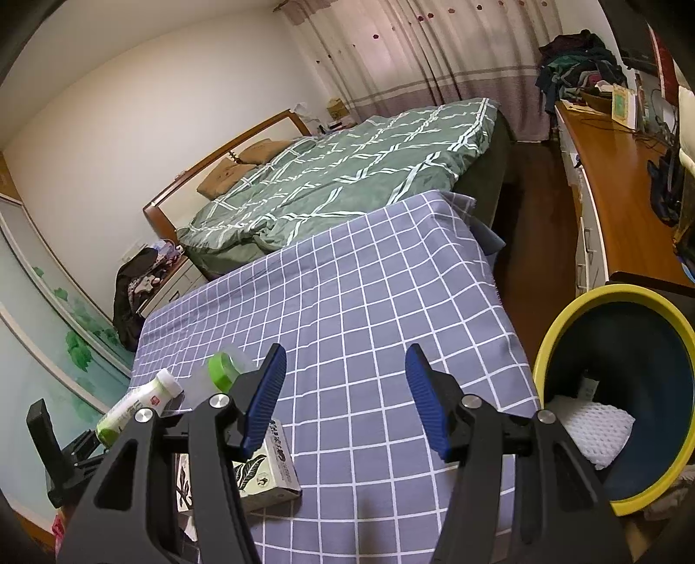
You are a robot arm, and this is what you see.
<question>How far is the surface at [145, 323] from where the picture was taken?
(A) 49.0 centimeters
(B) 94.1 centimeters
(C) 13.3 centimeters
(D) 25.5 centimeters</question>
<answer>(A)</answer>
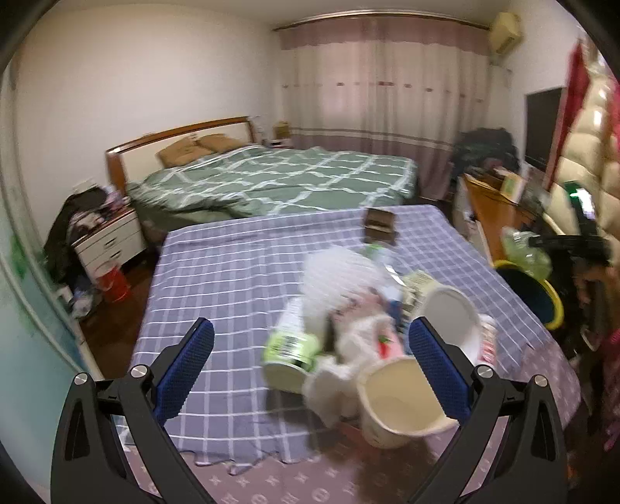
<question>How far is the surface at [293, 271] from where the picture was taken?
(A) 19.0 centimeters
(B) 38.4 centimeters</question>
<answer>(B)</answer>
